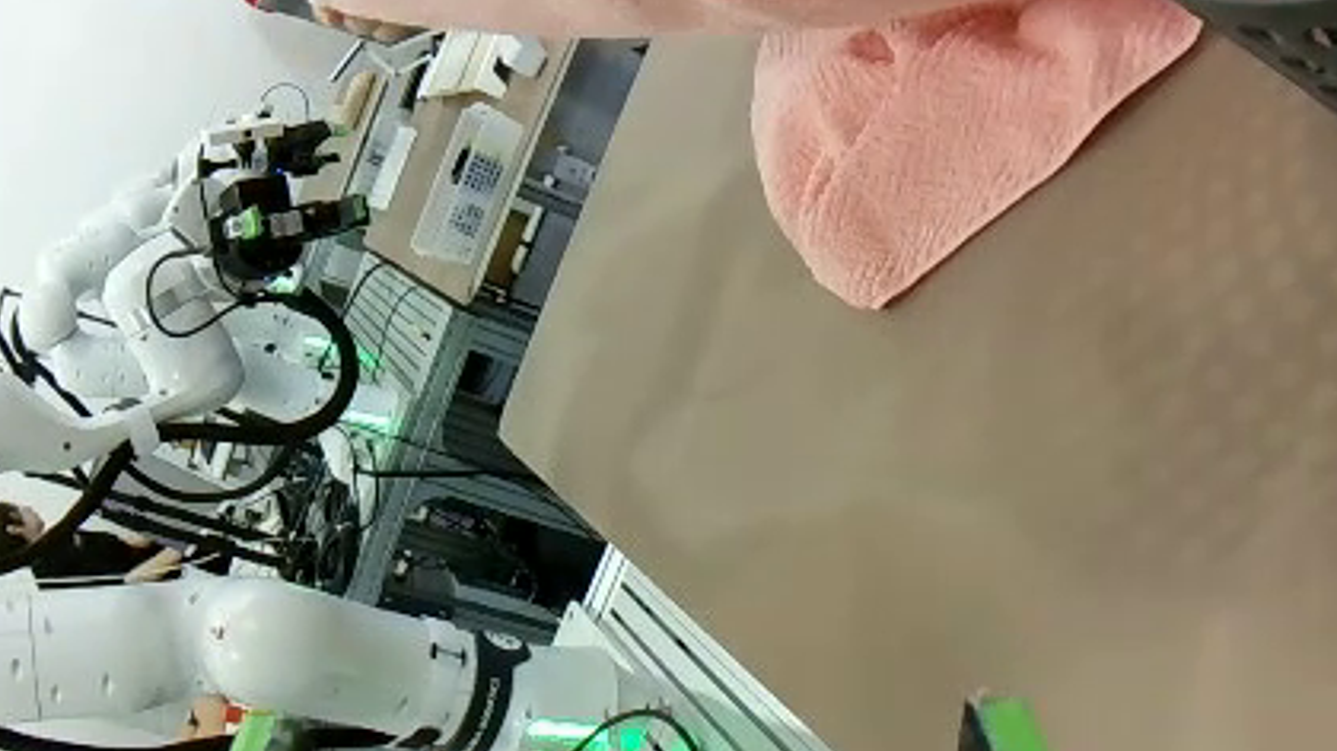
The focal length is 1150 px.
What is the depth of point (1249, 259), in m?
0.45
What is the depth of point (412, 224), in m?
1.99
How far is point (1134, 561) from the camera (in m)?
0.46
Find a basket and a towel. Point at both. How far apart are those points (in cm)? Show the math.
Basket: pixel (479, 167), depth ≈ 194.8 cm
Towel: pixel (947, 52), depth ≈ 63.7 cm
Offset in the image plane ≈ 46.3 cm
Depth offset = 194.8 - 63.7 = 131.1 cm
Total distance = √(offset in the image plane² + depth offset²) = √(46.3² + 131.1²) = 139.0 cm
